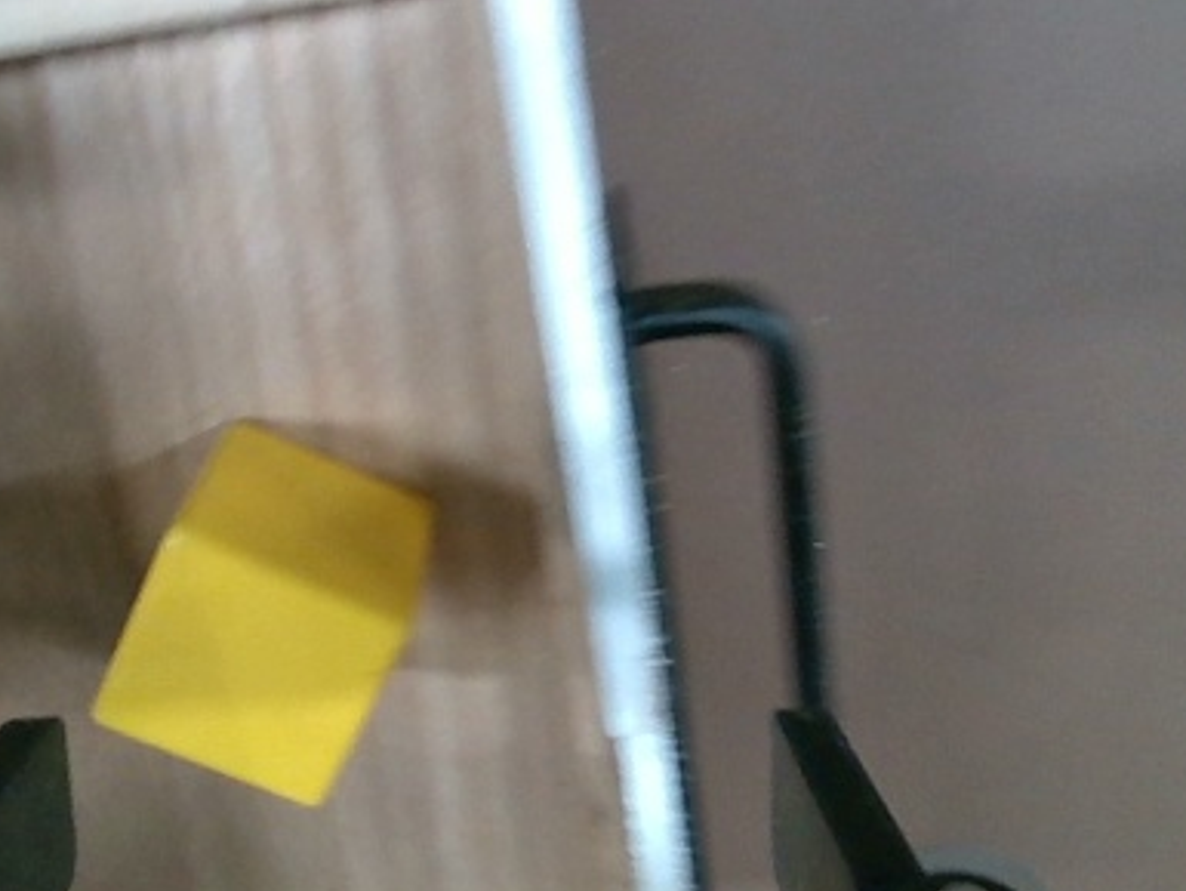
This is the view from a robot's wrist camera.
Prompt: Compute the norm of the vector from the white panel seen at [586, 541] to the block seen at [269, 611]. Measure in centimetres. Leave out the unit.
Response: 5.4

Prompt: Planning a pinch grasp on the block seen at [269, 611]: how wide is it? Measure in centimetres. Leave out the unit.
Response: 4.3

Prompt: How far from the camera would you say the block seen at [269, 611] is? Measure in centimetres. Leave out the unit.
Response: 19.4

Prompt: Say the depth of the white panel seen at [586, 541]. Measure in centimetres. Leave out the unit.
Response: 18.4

